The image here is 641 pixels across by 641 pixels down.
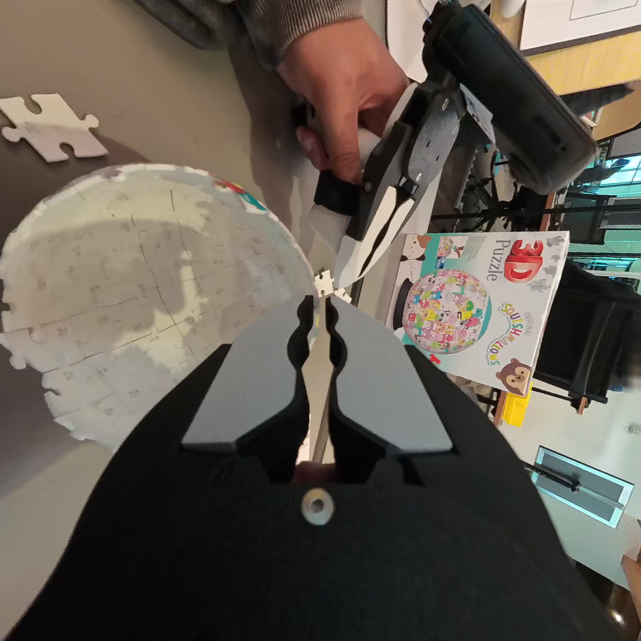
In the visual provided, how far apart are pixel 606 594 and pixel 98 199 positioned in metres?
8.240

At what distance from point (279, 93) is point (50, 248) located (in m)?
0.213

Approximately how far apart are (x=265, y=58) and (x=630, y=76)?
1.017ft

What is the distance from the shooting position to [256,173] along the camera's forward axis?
0.222 meters

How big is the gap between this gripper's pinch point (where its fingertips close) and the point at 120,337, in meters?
0.110

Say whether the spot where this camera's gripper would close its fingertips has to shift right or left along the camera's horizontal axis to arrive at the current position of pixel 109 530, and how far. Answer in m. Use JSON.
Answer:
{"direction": "left", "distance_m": 0.038}

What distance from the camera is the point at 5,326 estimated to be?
96 millimetres

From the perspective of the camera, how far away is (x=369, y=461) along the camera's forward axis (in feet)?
0.226

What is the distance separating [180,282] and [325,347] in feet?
0.641

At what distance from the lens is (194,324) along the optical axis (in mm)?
183

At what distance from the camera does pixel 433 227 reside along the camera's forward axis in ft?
6.839

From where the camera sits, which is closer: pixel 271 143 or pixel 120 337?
pixel 120 337

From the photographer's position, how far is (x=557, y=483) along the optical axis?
127.8 centimetres

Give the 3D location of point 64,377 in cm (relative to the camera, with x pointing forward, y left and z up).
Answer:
(11.4, 10.8, -2.4)

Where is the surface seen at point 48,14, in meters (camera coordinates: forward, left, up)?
(0.128, 0.130, 0.146)

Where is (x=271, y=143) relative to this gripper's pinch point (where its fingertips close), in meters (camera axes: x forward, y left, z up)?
(0.083, 0.041, 0.139)

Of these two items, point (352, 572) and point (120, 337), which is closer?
point (352, 572)

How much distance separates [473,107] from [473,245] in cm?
22.1

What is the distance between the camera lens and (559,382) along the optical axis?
120.9cm

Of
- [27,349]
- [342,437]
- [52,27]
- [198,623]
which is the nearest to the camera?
[198,623]

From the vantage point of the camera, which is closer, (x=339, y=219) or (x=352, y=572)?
(x=352, y=572)

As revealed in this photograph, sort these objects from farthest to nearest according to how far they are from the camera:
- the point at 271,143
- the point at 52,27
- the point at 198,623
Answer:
the point at 271,143, the point at 52,27, the point at 198,623

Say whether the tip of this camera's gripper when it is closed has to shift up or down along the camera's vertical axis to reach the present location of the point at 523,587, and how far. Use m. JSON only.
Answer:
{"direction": "down", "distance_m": 0.050}

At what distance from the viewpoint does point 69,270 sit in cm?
11.6

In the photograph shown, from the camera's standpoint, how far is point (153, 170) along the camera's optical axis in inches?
3.78

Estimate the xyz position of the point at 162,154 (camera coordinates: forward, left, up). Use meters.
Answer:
(0.172, 0.101, 0.106)
